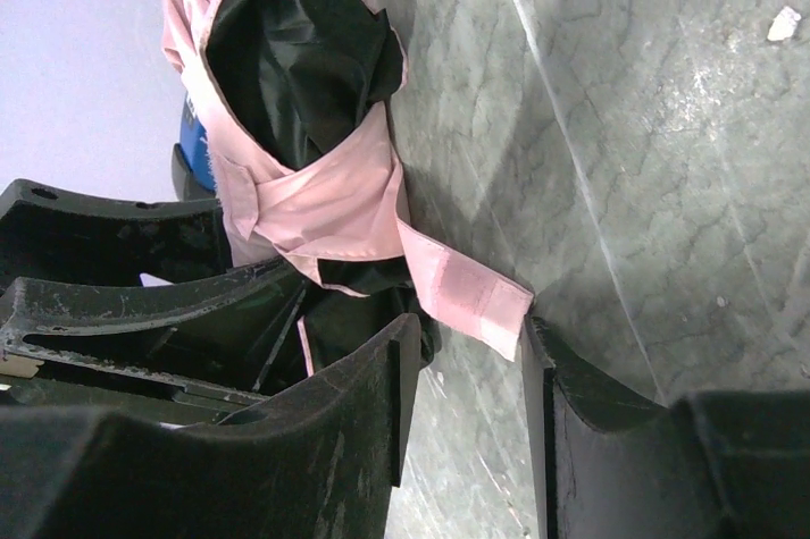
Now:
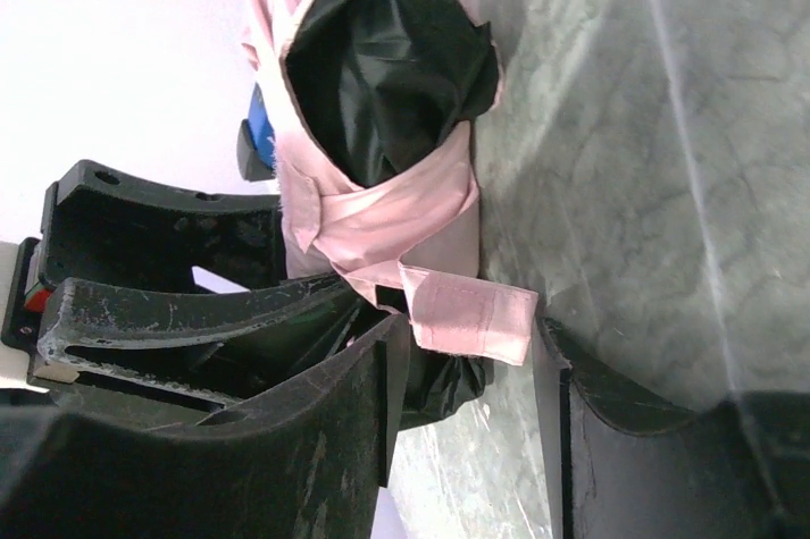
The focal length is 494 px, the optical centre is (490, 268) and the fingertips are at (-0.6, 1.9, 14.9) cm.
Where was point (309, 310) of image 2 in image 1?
[256, 292]
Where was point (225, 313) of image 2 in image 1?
[176, 300]
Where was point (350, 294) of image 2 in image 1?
[294, 276]
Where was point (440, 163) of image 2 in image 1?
[362, 143]
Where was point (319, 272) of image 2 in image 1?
[263, 259]
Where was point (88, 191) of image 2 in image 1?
[27, 205]
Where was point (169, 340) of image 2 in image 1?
[124, 325]
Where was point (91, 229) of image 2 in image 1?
[33, 242]
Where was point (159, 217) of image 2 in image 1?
[101, 227]
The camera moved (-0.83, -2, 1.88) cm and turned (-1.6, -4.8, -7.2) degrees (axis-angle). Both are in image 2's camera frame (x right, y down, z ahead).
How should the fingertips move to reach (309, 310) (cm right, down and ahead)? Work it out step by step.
Same point in image 1: (256, 292)
Lens distortion: small
Without the rotation = (256, 292) rotated by (1.6, 4.8, 7.2) degrees = (305, 252)
Parallax in y = 252 - 310 = -58 px
Pixels from centre = 252 - 268 = -16 px
Depth = (focal length * move down - pixels from centre * move ahead) / parallax = (494 * (-2) - (-16) * 1.88) / (-58) = (-988 - (-30.08)) / (-58) = -957.92 / (-58) = 16.5 cm
Right of the camera = (x - centre x) * depth / focal length = (309 - 490) * 16.5 / 494 = -6.0 cm
Down from the camera = (y - centre y) * depth / focal length = (310 - 268) * 16.5 / 494 = 1.4 cm
Offset = (right, down, depth) - fingertips = (-6.0, 1.4, 16.5) - (-0.6, 1.9, 14.9) = (-5.4, -0.5, 1.6) cm
Between the fingers? no
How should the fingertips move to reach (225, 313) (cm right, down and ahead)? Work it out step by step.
Same point in image 1: (176, 300)
Lens distortion: small
Without the rotation = (176, 300) rotated by (1.6, 4.8, 7.2) degrees = (231, 250)
Parallax in y = 250 - 313 = -63 px
Pixels from centre = 250 - 268 = -18 px
Depth = (focal length * move down - pixels from centre * move ahead) / parallax = (494 * (-2) - (-18) * 1.88) / (-63) = (-988 - (-33.84)) / (-63) = -954.16 / (-63) = 15.1 cm
Right of the camera = (x - centre x) * depth / focal length = (225 - 490) * 15.1 / 494 = -8.1 cm
Down from the camera = (y - centre y) * depth / focal length = (313 - 268) * 15.1 / 494 = 1.4 cm
Offset = (right, down, depth) - fingertips = (-8.1, 1.4, 15.1) - (-0.6, 1.9, 14.9) = (-7.5, -0.5, 0.2) cm
Between the fingers? no
